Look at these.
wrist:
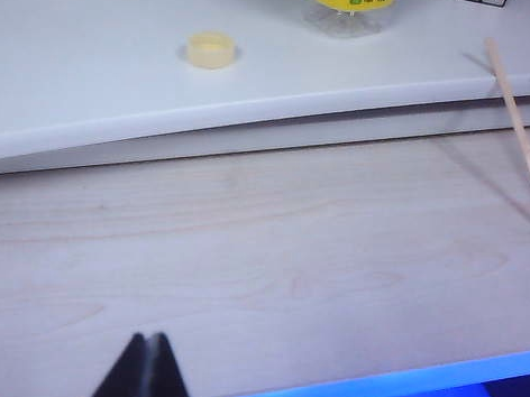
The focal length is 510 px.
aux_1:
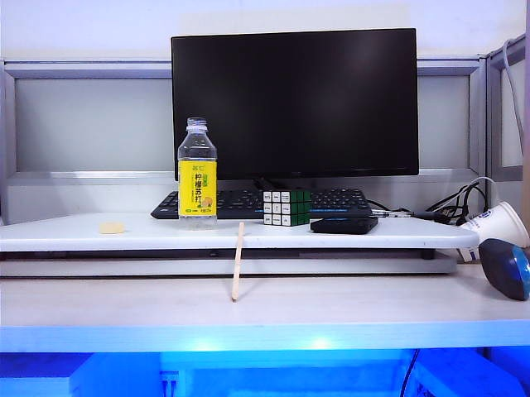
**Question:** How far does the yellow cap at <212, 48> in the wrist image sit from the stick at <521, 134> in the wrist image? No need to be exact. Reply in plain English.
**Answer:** The direct distance between the stick at <521, 134> in the wrist image and the yellow cap at <212, 48> in the wrist image works out to 204 millimetres.

